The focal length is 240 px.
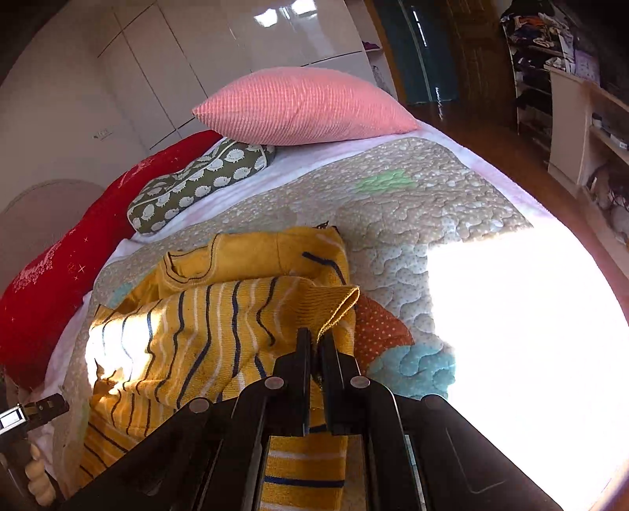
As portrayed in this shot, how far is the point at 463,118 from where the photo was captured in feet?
5.20

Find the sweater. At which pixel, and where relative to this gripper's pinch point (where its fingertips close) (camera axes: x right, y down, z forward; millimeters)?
(188,337), offset (-111, 24, 65)

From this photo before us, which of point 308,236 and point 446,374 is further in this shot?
point 308,236

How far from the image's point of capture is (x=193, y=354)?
18.5 centimetres

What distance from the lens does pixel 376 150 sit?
36.8cm

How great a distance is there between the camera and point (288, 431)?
6.5cm

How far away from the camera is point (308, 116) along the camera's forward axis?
34.8cm

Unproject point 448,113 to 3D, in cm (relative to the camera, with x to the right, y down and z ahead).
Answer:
(138.8, -158.6, 174.9)

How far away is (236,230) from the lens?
1.158 ft

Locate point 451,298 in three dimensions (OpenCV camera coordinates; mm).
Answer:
(109, 21, 163)

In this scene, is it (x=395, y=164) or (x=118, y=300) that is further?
(x=118, y=300)

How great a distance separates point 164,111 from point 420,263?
7.789 feet

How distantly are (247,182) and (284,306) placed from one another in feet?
1.36

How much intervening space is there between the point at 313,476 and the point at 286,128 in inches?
17.62

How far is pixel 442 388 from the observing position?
0.420 ft

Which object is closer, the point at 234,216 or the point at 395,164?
the point at 395,164

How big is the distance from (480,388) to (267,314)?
16.2 cm

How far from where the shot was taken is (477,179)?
0.23 metres
